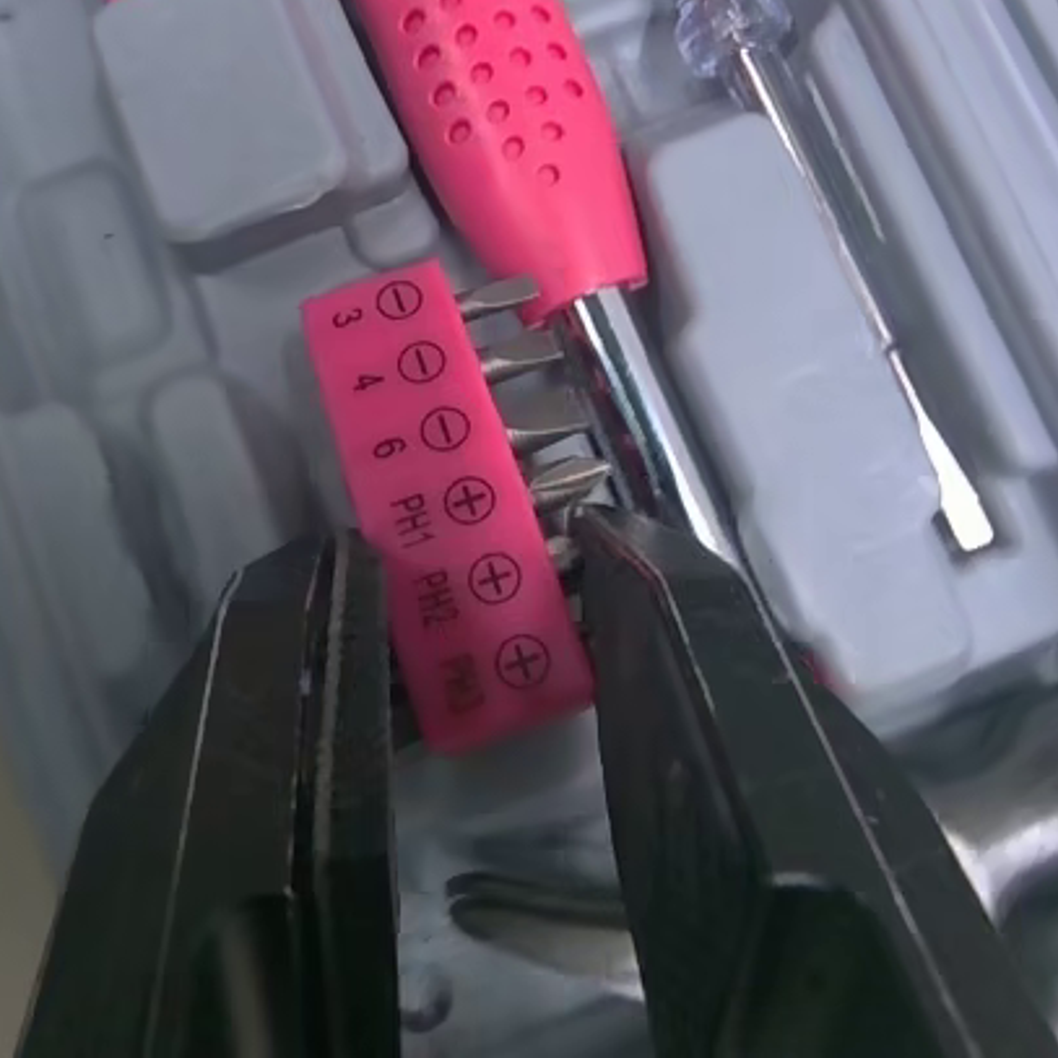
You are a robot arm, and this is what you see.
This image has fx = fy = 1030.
Query: Looking at this photo, what's the depth of the pink bit strip? Round it. Tell me briefly.
Result: Close to 10 cm.
Query: Test: the pink bit strip width greater than 3.4 cm? (yes/no)
Result: no
Query: Let me know the length of the pink bit strip. Round it. Answer in a sentence.
Result: That's around 4 cm.
